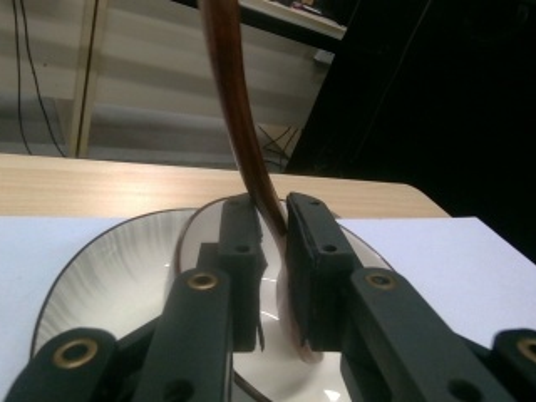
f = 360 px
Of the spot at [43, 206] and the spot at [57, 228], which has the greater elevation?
The spot at [57, 228].
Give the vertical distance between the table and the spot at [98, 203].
About 0.0 centimetres.
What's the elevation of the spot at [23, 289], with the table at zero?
About 3.1 centimetres.
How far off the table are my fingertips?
About 14.0 centimetres.
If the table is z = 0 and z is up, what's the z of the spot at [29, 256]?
About 3.0 centimetres.
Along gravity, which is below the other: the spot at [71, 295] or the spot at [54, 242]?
The spot at [54, 242].
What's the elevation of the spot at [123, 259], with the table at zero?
About 4.8 centimetres.
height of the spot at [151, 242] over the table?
About 4.9 centimetres.
